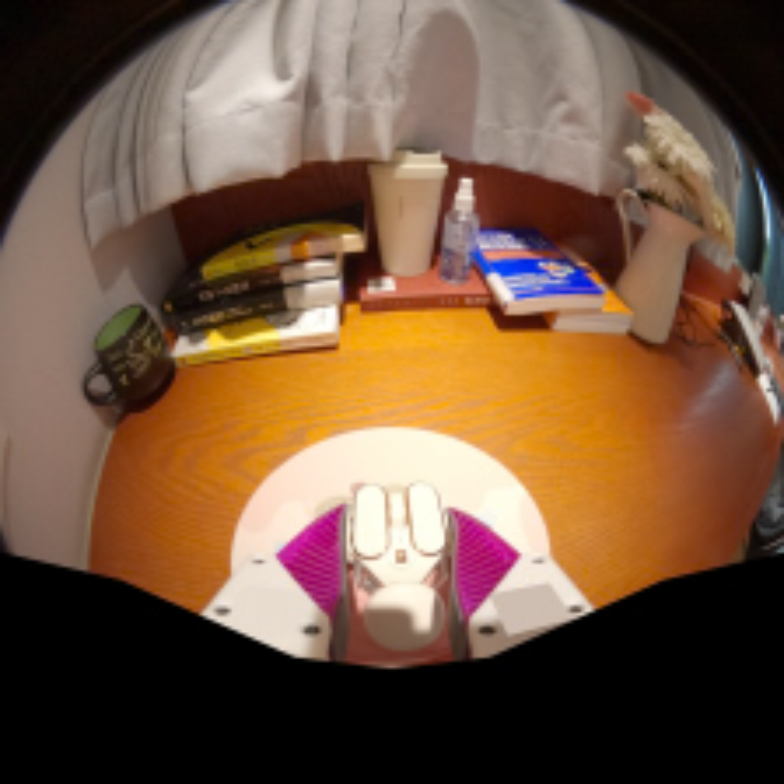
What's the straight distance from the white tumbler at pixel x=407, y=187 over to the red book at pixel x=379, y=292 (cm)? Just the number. 13.1
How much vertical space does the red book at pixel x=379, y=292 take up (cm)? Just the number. 2.6
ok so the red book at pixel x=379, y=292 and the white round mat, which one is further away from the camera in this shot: red book
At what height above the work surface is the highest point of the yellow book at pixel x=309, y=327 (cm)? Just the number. 2.9
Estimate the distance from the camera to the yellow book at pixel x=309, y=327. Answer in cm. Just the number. 30.9
